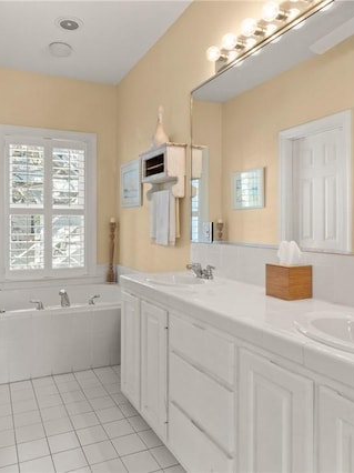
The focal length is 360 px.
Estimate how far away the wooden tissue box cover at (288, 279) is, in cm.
157.4
